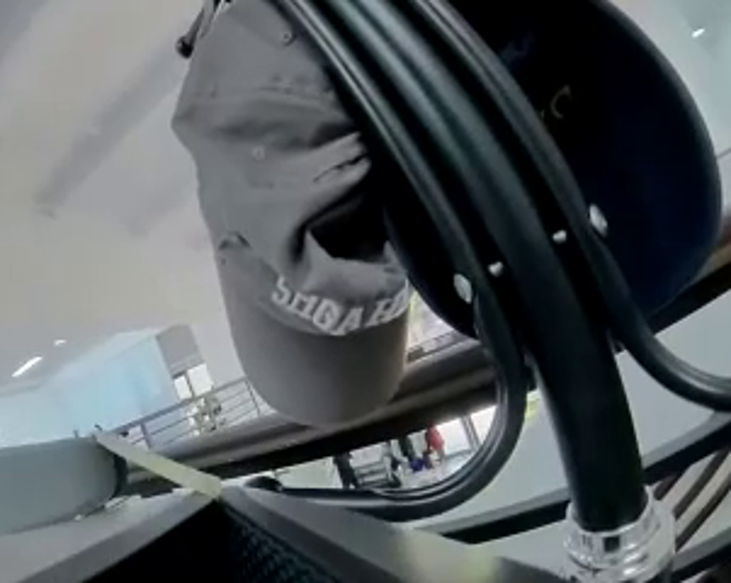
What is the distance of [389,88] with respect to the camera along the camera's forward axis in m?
0.146

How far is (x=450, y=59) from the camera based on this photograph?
0.448 feet

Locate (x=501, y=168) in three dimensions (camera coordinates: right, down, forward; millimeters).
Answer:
(50, -43, 136)

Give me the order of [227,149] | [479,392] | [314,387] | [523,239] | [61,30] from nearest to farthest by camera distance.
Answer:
[523,239]
[227,149]
[314,387]
[479,392]
[61,30]

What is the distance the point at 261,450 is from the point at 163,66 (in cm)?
325.9

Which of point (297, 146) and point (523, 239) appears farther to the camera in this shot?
point (297, 146)

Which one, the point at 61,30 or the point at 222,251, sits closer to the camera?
the point at 222,251

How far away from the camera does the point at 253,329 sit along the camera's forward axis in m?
0.207

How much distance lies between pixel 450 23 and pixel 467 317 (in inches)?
4.53

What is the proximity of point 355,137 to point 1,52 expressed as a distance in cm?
295.7

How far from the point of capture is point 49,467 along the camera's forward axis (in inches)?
2.94

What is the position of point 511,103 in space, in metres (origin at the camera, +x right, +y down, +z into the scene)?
(0.055, -0.066, 0.131)

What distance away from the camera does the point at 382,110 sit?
14.7 cm

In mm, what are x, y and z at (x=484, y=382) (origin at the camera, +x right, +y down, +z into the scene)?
(137, 100, 430)

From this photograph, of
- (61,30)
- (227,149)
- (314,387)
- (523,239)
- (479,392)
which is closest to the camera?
(523,239)

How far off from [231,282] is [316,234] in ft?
0.253

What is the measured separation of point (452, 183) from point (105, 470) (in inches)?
6.29

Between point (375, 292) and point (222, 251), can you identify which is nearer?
point (375, 292)

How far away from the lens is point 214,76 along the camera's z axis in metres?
0.166

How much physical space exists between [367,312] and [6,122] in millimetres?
3362

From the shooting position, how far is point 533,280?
0.137m

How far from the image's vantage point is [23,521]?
6.4 centimetres

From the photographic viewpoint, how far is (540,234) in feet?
0.441
